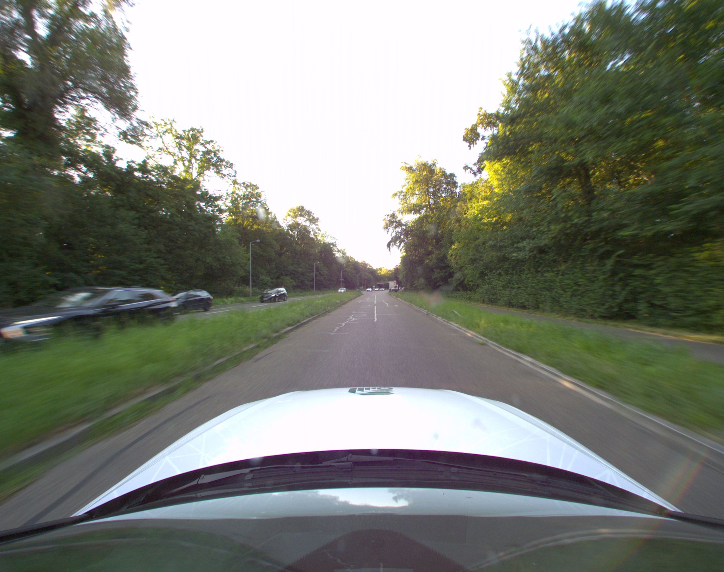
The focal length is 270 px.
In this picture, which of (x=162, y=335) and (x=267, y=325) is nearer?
(x=162, y=335)

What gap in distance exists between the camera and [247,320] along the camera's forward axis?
8.44 metres

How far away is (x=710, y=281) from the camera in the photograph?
703 cm

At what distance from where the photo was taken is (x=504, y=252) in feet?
51.9

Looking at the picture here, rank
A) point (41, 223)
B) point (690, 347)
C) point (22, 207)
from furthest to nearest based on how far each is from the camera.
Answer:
1. point (41, 223)
2. point (22, 207)
3. point (690, 347)

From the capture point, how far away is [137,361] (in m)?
4.19

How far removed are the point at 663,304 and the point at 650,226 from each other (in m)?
2.67

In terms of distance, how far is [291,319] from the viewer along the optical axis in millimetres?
10871

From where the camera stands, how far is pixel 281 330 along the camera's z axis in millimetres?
8293

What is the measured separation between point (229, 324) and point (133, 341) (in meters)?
2.25

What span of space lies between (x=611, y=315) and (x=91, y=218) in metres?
30.1

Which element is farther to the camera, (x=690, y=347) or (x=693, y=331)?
(x=693, y=331)

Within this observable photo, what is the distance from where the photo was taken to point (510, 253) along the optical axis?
47.6ft

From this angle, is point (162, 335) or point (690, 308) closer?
point (162, 335)

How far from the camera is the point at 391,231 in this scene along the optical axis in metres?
43.5

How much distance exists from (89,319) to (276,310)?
24.4 feet

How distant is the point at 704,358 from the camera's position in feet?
15.6

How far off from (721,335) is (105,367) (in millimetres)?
13028

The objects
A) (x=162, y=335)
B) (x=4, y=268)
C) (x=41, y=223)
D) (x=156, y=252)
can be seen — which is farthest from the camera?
(x=156, y=252)

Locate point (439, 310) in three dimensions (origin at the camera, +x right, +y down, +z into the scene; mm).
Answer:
(3743, 1325, 14014)

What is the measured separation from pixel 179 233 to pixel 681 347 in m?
32.5

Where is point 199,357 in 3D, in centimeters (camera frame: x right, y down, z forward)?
(-310, 133, 499)

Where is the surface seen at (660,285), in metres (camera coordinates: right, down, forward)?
(8.83, 0.03, 8.15)
